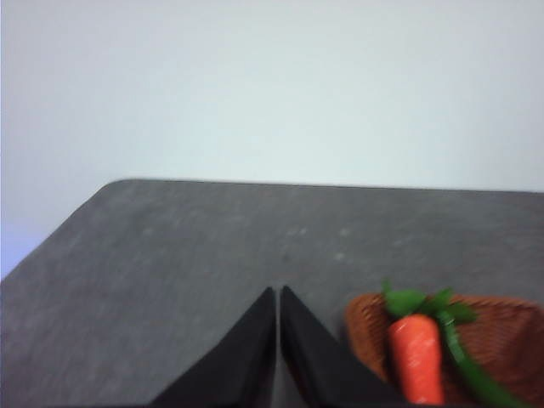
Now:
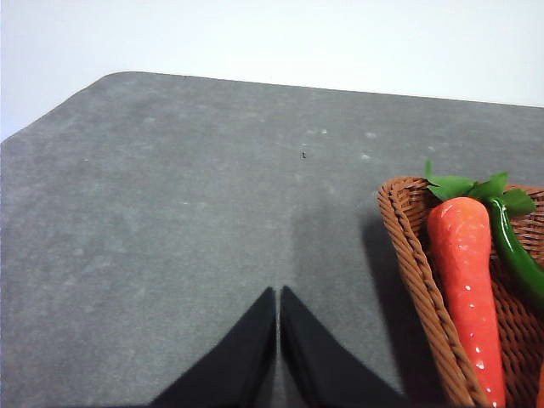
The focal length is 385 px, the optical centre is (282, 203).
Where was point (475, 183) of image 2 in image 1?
[426, 297]
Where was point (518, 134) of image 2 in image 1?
[474, 223]
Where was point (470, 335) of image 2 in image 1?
out of view
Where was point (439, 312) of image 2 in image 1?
out of view
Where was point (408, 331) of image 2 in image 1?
out of view
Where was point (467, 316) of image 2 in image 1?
out of view
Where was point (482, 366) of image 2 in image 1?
out of view
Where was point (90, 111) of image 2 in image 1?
[94, 226]
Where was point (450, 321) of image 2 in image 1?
out of view
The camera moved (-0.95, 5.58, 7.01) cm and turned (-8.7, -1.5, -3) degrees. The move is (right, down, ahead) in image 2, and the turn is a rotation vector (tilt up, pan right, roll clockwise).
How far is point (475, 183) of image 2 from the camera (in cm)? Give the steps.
Match in image 1: (426, 297)
Lens distortion: small
Corrected for the turn = (426, 297) rotated by (8.7, 1.5, 3) degrees = (430, 245)
Parallax in y = 245 − 183 = 62 px
Pixels from centre = 245 − 203 = 42 px
Depth = (focal length × move down − pixels from centre × move ahead) ÷ parallax = (385 × 5.58 − 42 × 7.01) ÷ 62 = (2148.3 − 294.42) ÷ 62 = 1853.88 ÷ 62 = 29.9 cm
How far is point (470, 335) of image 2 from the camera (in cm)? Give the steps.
Match in image 1: out of view, so can't triangulate
Estimated depth ≈ 22.2 cm
